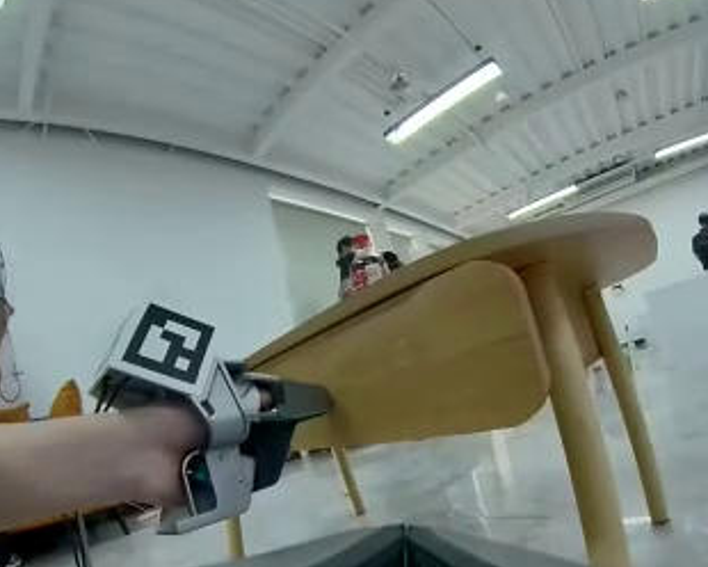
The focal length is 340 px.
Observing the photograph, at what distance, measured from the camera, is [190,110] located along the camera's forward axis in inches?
113.65

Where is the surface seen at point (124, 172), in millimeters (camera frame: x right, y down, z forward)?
(-1813, -929, 2607)

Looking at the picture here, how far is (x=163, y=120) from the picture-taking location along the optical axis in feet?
9.331

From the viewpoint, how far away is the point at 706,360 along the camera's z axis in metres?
1.534

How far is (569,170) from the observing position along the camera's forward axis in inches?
176.89

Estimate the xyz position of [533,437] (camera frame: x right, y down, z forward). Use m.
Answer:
(0.765, 0.645, 1.248)

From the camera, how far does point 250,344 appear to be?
277.0cm

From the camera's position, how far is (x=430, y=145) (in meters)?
4.004

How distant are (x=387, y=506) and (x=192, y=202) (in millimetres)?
2845

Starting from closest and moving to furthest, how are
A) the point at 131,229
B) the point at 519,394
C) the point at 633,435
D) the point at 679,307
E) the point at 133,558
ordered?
the point at 519,394 → the point at 633,435 → the point at 133,558 → the point at 679,307 → the point at 131,229

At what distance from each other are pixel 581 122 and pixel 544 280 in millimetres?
4834

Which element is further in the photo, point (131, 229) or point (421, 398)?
point (131, 229)

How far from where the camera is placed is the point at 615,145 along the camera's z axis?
13.173 feet

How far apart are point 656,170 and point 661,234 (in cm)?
102.9

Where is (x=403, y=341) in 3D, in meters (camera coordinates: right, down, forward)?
(0.038, 0.045, 0.265)

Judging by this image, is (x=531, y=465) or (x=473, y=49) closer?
(x=531, y=465)

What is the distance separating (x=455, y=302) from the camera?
9.28 inches

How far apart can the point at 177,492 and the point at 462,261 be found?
0.842 feet

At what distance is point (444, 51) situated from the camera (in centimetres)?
274.5

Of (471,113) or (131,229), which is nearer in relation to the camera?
(131,229)

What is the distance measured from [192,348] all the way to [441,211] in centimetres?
568.9

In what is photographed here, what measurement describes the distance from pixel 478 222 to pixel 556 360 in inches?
232.60

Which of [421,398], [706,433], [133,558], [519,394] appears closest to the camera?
[519,394]
